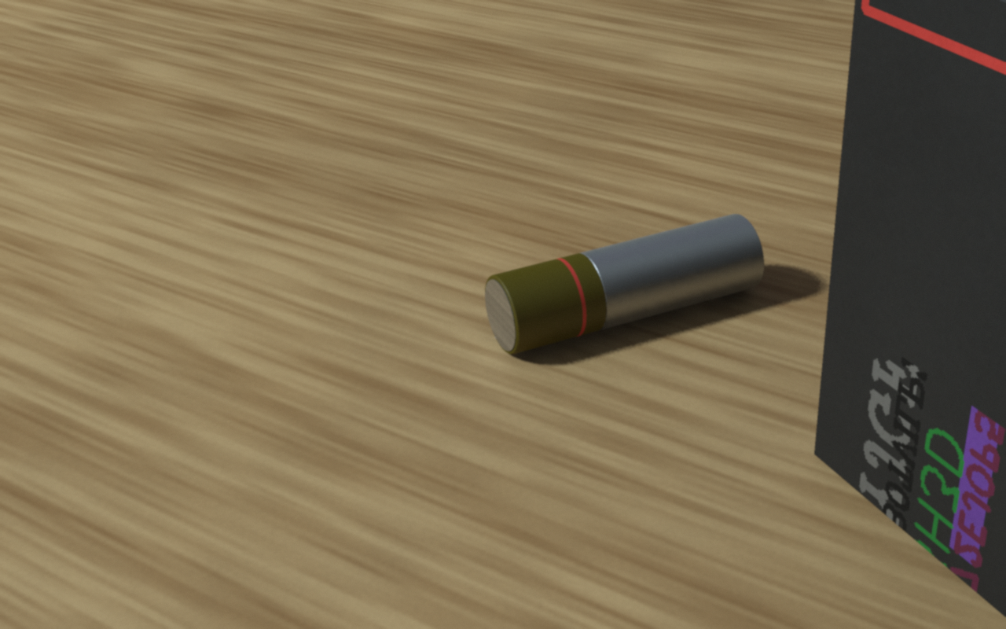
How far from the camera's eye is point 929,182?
0.570 ft

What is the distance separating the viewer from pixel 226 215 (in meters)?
0.297

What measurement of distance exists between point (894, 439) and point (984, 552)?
0.020 meters

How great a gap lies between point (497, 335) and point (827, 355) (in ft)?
0.211

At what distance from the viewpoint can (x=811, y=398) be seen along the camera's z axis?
22.9 cm

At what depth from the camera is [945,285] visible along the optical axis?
176 mm

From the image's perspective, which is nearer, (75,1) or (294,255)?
(294,255)

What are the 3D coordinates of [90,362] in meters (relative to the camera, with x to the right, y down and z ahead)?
(-0.074, 0.009, 0.248)

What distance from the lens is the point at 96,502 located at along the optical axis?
213mm

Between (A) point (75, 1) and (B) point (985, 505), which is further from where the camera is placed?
(A) point (75, 1)

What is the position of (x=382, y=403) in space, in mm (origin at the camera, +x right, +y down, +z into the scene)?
(-20, 15, 233)

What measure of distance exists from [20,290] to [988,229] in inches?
7.32

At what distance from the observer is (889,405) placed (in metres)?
0.193

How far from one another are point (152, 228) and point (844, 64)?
181mm

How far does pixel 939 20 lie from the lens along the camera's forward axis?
0.165 metres

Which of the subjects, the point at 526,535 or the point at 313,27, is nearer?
the point at 526,535

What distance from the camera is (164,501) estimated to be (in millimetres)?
212

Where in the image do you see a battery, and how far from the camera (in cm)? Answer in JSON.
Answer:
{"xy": [622, 282], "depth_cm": 24.2}
